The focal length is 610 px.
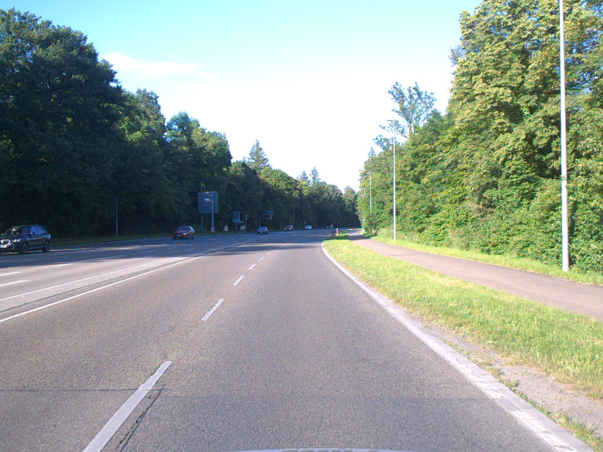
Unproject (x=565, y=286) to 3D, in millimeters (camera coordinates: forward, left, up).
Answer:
(15151, -6528, -1435)

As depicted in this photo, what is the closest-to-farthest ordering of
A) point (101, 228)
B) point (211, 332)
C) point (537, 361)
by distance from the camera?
point (537, 361), point (211, 332), point (101, 228)

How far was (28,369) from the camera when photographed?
21.2 ft

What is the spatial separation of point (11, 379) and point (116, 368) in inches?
40.1

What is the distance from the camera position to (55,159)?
47912 millimetres

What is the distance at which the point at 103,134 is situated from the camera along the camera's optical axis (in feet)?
174

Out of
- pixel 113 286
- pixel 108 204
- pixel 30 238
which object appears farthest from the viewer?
pixel 108 204

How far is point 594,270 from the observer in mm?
16483

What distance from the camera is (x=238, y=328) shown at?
9.15m

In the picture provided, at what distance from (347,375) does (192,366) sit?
1.66m

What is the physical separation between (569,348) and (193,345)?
471cm

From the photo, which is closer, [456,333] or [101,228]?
[456,333]

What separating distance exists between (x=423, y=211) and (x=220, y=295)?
113 feet

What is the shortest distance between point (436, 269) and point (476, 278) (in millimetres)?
4118

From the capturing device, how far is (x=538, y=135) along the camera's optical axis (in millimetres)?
27428

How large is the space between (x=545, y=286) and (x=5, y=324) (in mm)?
12416

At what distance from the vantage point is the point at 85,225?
67450 mm

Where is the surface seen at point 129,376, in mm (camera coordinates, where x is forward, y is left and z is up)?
(6122, 1719, -1440)

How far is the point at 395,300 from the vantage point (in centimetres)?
1267

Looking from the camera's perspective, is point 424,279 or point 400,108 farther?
point 400,108

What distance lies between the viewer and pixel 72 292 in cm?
1408

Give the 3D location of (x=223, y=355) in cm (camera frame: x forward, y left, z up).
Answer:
(709, 90, -143)
